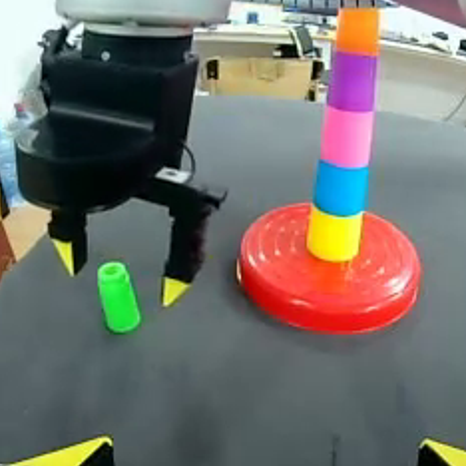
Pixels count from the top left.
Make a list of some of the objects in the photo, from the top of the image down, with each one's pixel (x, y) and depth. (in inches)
1. cardboard box: [226, 76], 72.8 in
2. colorful stacked cup tower: [341, 186], 11.1 in
3. red round base: [371, 291], 13.4 in
4. green plastic cup: [120, 309], 12.4 in

